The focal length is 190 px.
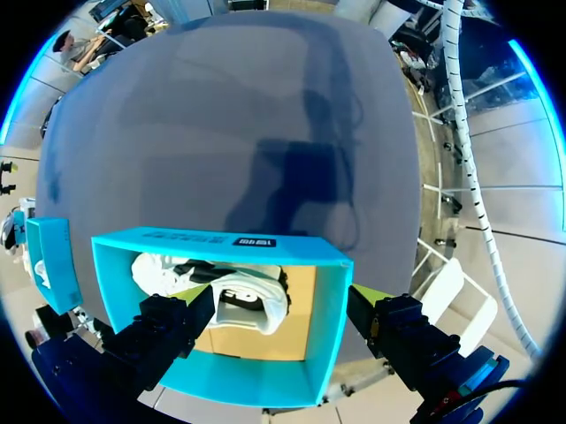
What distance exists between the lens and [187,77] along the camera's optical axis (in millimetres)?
298

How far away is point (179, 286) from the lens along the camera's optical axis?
23.4 centimetres

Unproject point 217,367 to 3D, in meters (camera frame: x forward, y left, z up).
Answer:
(0.287, 0.139, -0.325)

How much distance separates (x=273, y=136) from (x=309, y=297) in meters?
0.304

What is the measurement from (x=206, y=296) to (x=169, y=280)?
0.631ft

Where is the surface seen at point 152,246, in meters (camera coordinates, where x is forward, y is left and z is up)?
(0.183, 0.154, -0.036)

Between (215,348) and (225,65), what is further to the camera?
(215,348)

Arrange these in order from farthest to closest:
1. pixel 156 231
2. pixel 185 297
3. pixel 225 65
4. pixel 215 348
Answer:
pixel 215 348 → pixel 225 65 → pixel 156 231 → pixel 185 297

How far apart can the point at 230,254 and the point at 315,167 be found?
21.6cm

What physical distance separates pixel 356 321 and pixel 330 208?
249 mm

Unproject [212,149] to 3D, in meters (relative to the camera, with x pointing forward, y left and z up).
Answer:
(0.311, 0.126, 0.121)

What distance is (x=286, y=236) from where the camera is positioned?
0.312 m

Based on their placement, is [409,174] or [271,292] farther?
[409,174]

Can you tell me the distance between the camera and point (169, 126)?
0.998 ft

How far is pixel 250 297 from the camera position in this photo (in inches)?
10.78

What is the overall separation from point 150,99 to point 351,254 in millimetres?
566

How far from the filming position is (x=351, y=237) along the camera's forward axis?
0.329m

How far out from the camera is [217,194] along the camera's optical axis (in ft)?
1.036

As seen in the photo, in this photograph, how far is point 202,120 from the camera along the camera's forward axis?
307 millimetres

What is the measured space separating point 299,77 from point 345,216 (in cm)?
30.0

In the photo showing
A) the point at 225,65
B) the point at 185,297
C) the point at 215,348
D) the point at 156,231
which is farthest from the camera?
the point at 215,348

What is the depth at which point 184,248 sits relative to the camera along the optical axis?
190mm
